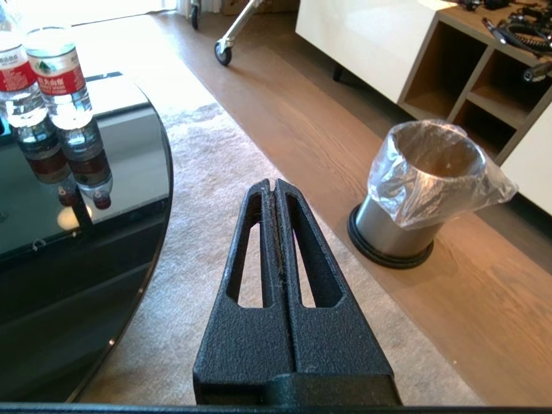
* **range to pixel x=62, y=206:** 425 millimeters.
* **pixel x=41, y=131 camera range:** 509 millimeters.
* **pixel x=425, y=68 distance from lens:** 1225 millimeters.
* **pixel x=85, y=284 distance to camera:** 360 millimeters.
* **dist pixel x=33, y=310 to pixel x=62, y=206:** 137 millimeters.
